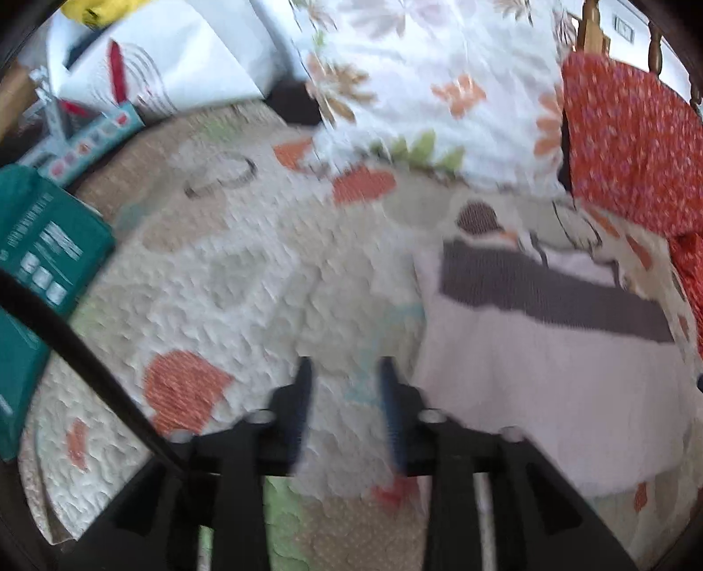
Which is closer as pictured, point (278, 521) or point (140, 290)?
point (278, 521)

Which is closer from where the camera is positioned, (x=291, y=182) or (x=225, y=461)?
(x=225, y=461)

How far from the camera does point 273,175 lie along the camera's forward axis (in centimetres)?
33.4

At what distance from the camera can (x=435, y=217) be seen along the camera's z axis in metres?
0.300

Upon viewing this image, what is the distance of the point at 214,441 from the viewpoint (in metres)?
0.063

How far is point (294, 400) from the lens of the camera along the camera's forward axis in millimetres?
88

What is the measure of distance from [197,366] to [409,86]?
410 mm

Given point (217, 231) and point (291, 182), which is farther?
point (291, 182)

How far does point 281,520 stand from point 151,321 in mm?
194

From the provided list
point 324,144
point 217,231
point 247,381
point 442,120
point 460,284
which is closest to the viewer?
point 247,381

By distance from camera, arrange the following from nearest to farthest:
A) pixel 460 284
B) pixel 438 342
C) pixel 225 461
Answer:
pixel 225 461
pixel 438 342
pixel 460 284

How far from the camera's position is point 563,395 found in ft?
0.534

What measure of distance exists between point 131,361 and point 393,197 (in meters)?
0.329

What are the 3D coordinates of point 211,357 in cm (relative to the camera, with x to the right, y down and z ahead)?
(-10.8, 5.5, 18.4)

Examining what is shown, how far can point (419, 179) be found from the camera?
1.118 ft

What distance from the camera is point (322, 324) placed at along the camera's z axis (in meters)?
0.213

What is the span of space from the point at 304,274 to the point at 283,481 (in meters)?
0.169

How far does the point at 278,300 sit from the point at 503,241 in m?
0.238

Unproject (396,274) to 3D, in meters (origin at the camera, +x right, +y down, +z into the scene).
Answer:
(0.042, -0.011, 0.251)

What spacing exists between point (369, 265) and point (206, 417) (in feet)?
0.623

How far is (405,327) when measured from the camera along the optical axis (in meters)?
0.216

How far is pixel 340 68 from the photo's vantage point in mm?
319

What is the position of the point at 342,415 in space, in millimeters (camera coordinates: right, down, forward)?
(-6, 87, 168)
